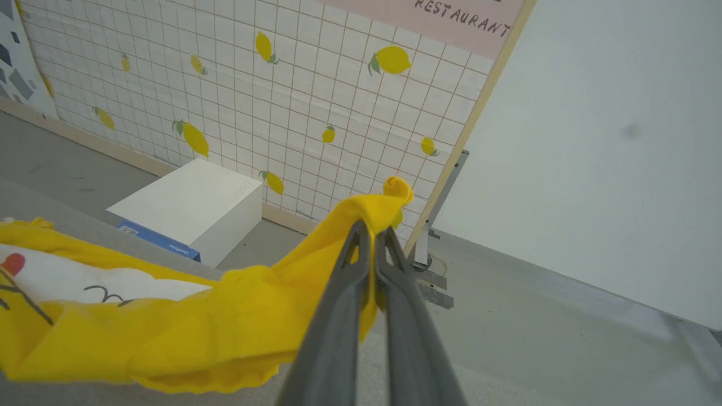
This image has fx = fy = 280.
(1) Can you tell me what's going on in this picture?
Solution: A gripper is holding up part of a yellow cloth item with a white printed area, in front of a white box and a grid-patterned backdrop decorated with lemons.
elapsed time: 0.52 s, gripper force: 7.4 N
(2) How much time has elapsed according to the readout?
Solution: The elapsed time is 0.52 s.
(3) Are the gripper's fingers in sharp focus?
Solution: No, the dark gripper fingers in the foreground look blurry.
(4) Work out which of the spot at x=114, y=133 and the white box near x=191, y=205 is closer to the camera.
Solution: the white box near x=191, y=205
